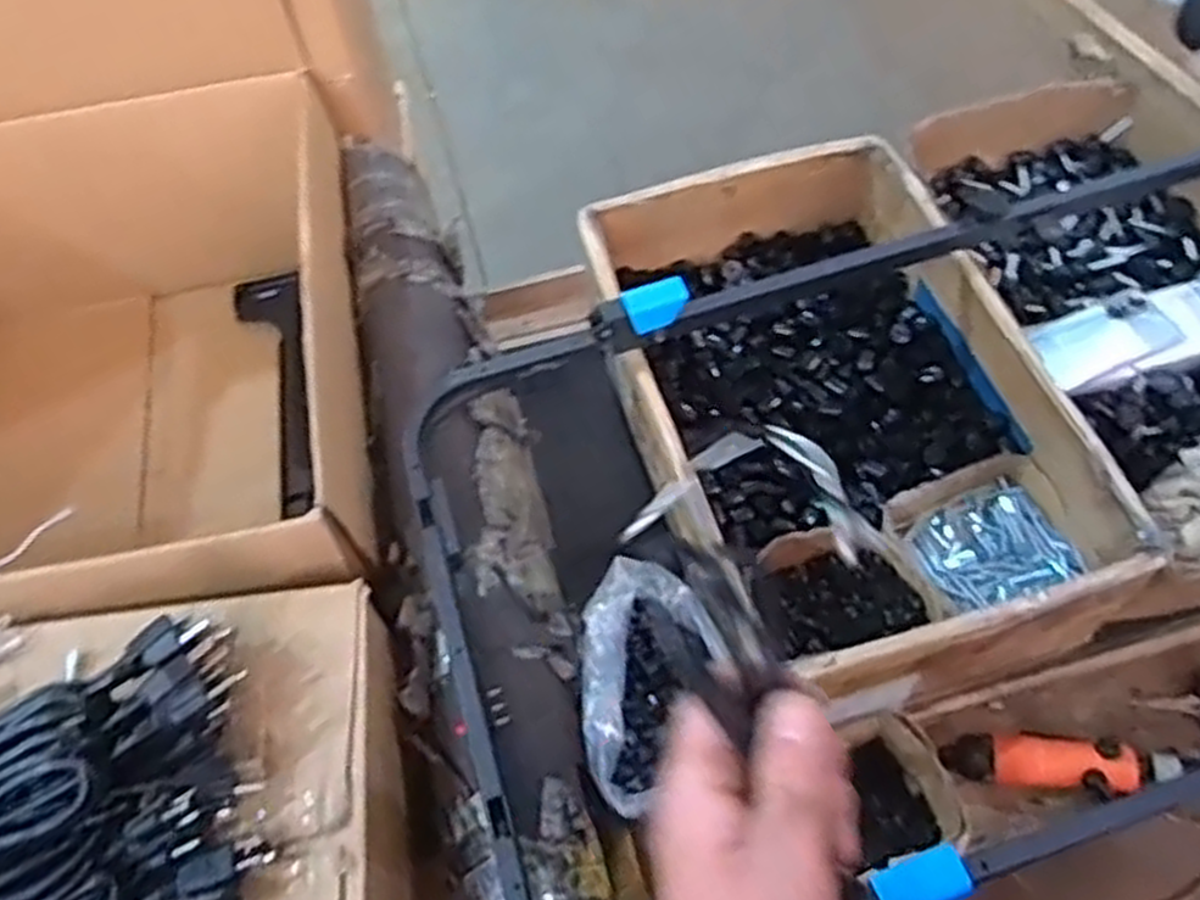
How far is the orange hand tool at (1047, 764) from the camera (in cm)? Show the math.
Edge pixels: (939, 751), (1180, 775)
Real span parallel to the image plane ≈ 21.0 cm
Apparent span = sqrt((1180 - 939)^2 + (775 - 751)^2) = 242 px
Focal length ≈ 970 px
Depth = focal length * real span / apparent span = 970 * 21.0 / 242 = 84.2 cm
